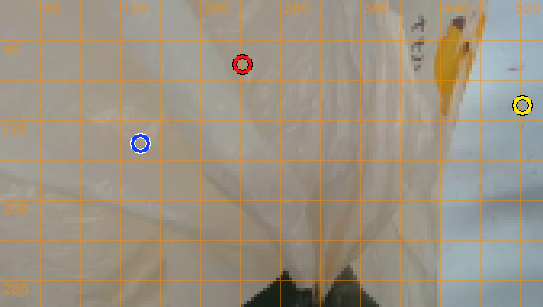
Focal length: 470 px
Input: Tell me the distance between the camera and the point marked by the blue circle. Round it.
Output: About 26 centimetres
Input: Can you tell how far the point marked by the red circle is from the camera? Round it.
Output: About 25 centimetres
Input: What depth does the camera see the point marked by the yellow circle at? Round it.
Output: About 35 centimetres
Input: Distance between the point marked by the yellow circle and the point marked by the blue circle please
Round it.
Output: About 28 centimetres
